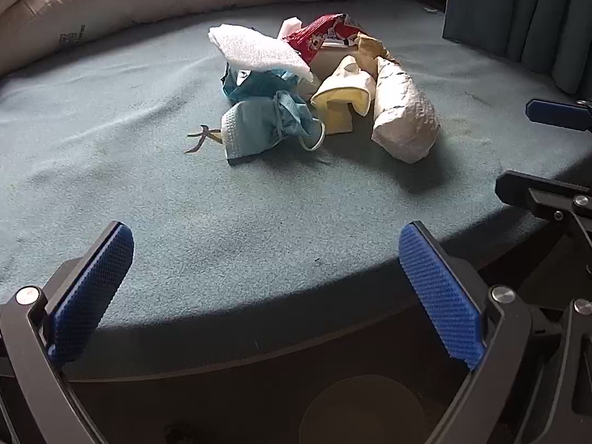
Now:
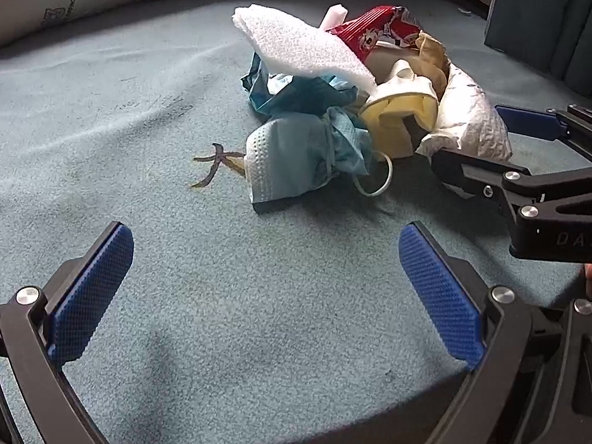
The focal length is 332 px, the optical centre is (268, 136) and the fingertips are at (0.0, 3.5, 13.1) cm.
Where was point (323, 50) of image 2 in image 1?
[272, 52]
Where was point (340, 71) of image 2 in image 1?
[283, 65]
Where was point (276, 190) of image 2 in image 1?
[242, 150]
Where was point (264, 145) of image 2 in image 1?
[233, 120]
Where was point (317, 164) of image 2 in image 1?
[271, 130]
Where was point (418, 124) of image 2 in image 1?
[355, 109]
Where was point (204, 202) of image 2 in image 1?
[194, 161]
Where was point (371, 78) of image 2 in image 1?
[307, 69]
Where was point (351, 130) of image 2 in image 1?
[292, 104]
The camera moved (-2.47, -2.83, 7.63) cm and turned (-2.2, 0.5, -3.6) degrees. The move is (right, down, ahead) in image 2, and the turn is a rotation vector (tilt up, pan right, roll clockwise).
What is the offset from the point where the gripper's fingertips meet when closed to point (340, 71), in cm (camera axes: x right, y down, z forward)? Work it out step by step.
Match in image 1: (283, 65)
Lens distortion: small
Corrected for the turn = (283, 65) rotated by (2.2, -0.5, 3.6) degrees = (285, 53)
Shift in x = 285 - 340 = -55 px
Pixels from centre = 285 - 268 = 17 px
Depth = (focal length * move right - pixels from centre * move ahead) / shift = (332 * (-2.47) - 17 * 7.63) / (-55) = (-820.04 - 129.71) / (-55) = -949.75 / (-55) = 17.3 cm
Right of the camera = (x - centre x) * depth / focal length = (340 - 268) * 17.3 / 332 = 3.8 cm
Down from the camera = (y - centre y) * depth / focal length = (71 - 136) * 17.3 / 332 = -3.4 cm
Offset = (right, down, depth) - fingertips = (3.8, -3.4, 17.3) - (0.0, 3.5, 13.1) = (3.8, -6.9, 4.2) cm
Between the fingers? no
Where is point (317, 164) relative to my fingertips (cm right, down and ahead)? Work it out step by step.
Match in image 1: (271, 130)
Lens distortion: small
Corrected for the turn = (271, 130) rotated by (2.2, -0.5, 3.6) degrees = (269, 117)
Shift in x = 269 - 317 = -48 px
Pixels from centre = 269 - 268 = 1 px
Depth = (focal length * move right - pixels from centre * move ahead) / shift = (332 * (-2.47) - 1 * 7.63) / (-48) = (-820.04 - 7.63) / (-48) = -827.67 / (-48) = 17.2 cm
Right of the camera = (x - centre x) * depth / focal length = (317 - 268) * 17.2 / 332 = 2.5 cm
Down from the camera = (y - centre y) * depth / focal length = (164 - 136) * 17.2 / 332 = 1.5 cm
Offset = (right, down, depth) - fingertips = (2.5, 1.5, 17.2) - (0.0, 3.5, 13.1) = (2.5, -2.0, 4.1) cm
Between the fingers? no
